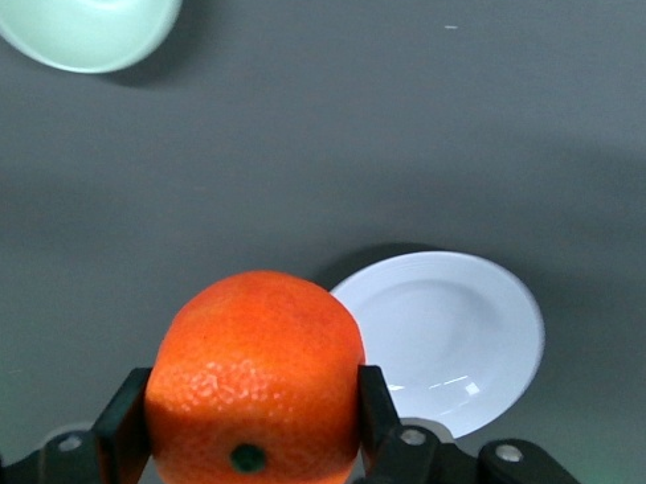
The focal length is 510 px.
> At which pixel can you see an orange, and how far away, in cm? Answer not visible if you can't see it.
column 249, row 407, 12.9 centimeters
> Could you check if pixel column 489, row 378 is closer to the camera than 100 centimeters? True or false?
True
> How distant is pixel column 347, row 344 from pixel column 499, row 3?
About 34.1 centimeters
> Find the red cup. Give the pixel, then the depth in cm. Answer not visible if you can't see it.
not visible
